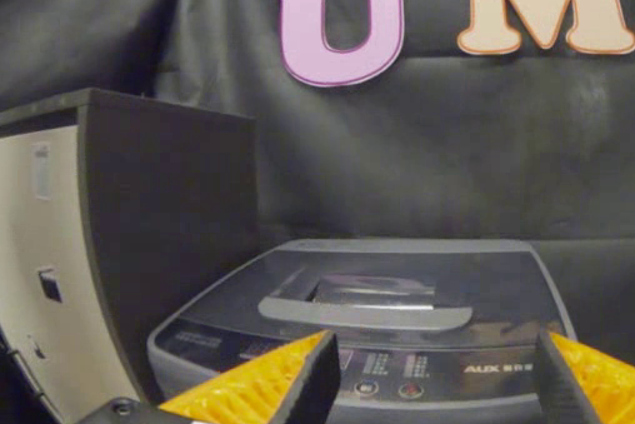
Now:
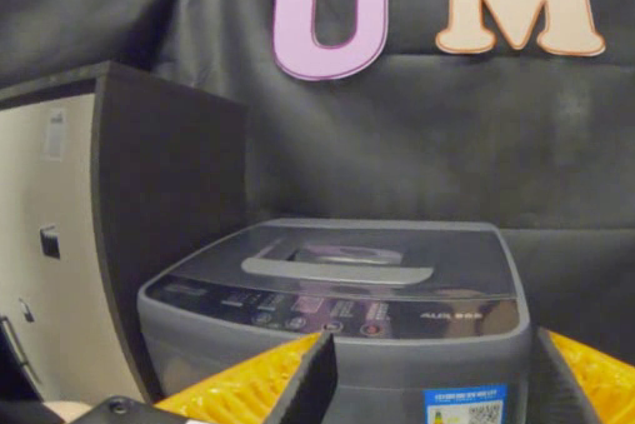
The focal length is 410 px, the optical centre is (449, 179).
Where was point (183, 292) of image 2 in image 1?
[195, 341]
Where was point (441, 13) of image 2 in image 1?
[462, 11]
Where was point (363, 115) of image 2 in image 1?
[381, 123]
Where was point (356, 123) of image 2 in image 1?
[375, 131]
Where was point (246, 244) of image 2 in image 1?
[263, 275]
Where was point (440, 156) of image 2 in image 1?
[466, 166]
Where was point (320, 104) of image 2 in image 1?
[335, 112]
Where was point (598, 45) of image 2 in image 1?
[629, 42]
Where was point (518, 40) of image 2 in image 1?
[545, 39]
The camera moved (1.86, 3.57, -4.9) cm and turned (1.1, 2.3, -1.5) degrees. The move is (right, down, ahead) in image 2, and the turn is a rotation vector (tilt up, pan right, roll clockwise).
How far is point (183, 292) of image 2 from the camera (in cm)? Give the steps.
In image 1: (195, 341)
Lens distortion: too large to triangulate
Depth: about 31.6 cm
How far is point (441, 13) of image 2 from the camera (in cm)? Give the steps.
In image 1: (462, 11)
Lens distortion: too large to triangulate
Depth: about 71.8 cm
